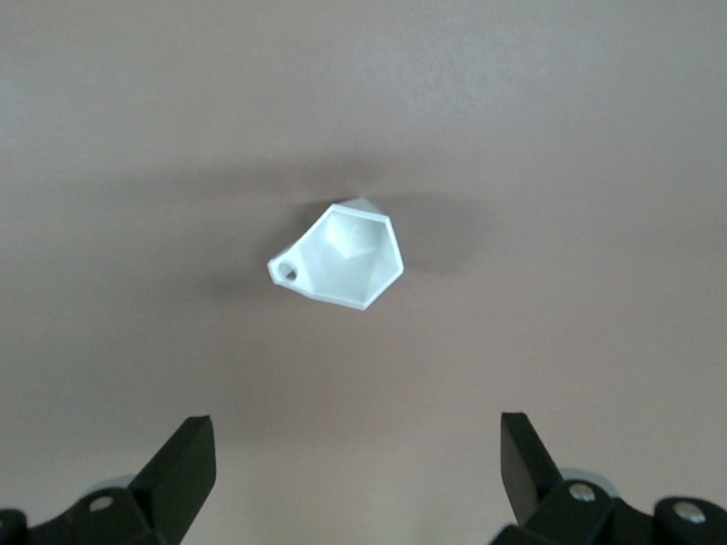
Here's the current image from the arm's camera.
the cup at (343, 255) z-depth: 46cm
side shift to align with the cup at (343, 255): Left by 3cm
